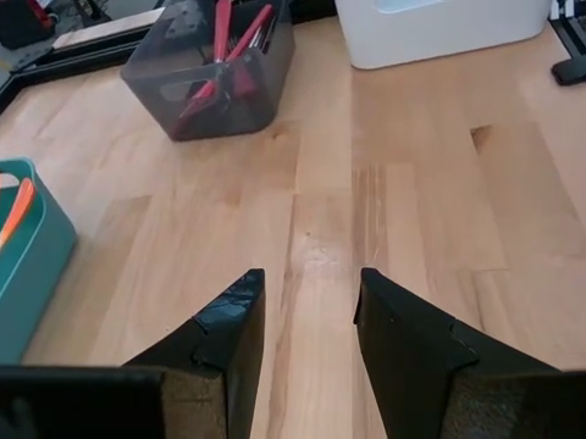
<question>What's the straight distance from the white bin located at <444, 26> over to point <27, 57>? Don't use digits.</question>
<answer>Sixty-six centimetres</answer>
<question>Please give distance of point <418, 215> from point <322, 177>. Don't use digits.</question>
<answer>Nine centimetres</answer>
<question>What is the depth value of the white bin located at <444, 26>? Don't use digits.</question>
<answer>Thirty-seven centimetres</answer>
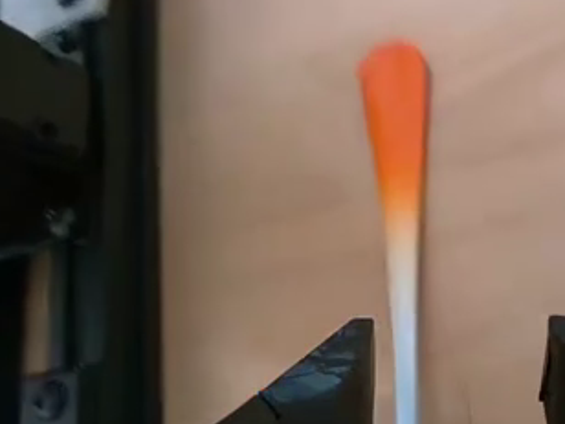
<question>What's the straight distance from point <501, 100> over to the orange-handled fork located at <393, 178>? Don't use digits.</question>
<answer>Three centimetres</answer>
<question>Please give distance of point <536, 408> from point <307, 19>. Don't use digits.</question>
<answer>Thirteen centimetres</answer>
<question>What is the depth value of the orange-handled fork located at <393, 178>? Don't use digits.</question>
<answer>Fifteen centimetres</answer>
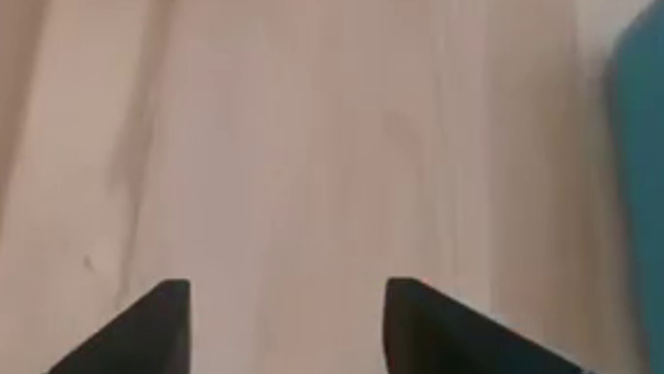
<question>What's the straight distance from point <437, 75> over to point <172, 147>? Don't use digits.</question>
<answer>Twelve centimetres</answer>
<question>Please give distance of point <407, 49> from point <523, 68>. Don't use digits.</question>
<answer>Five centimetres</answer>
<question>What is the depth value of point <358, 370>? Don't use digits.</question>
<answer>Twenty-seven centimetres</answer>
